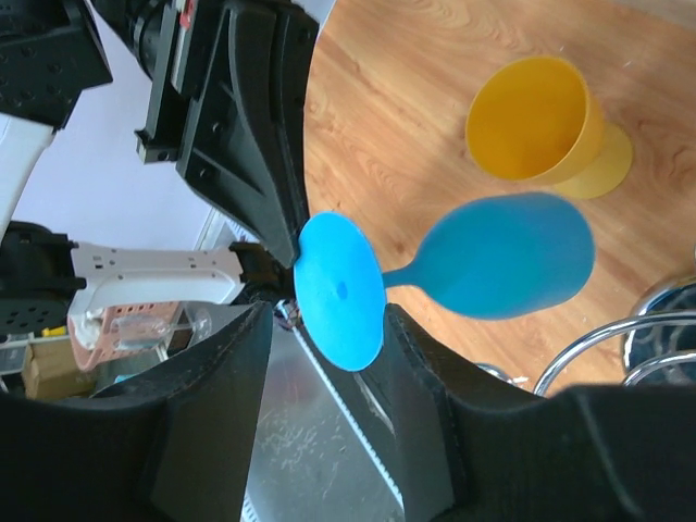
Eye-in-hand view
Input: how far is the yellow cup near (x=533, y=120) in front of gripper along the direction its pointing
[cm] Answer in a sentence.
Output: Along where the gripper points, the separation between its tips and the yellow cup near (x=533, y=120) is 22.9 cm.
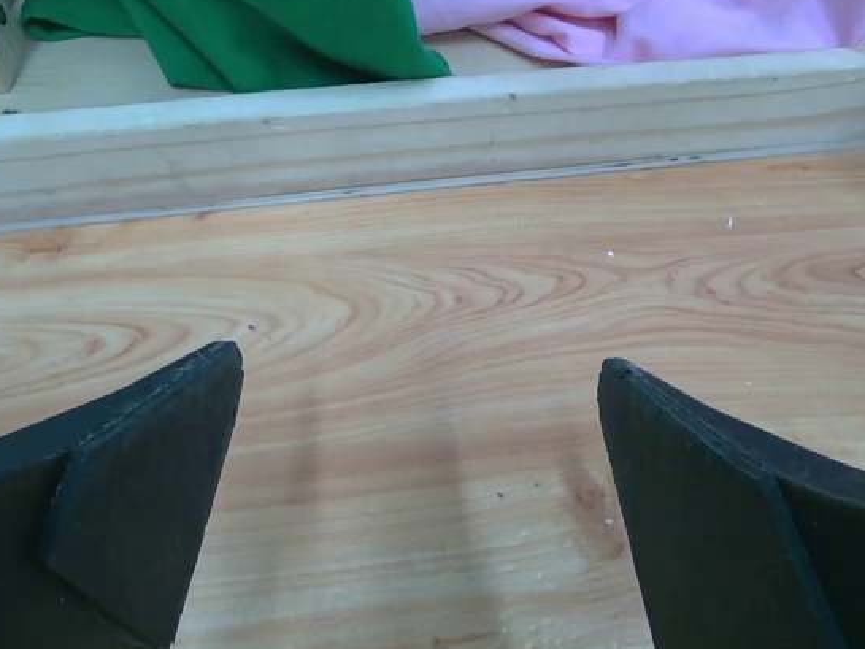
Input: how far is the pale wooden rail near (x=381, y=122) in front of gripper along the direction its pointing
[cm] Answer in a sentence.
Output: Along where the gripper points, the separation between its tips and the pale wooden rail near (x=381, y=122) is 14.2 cm.
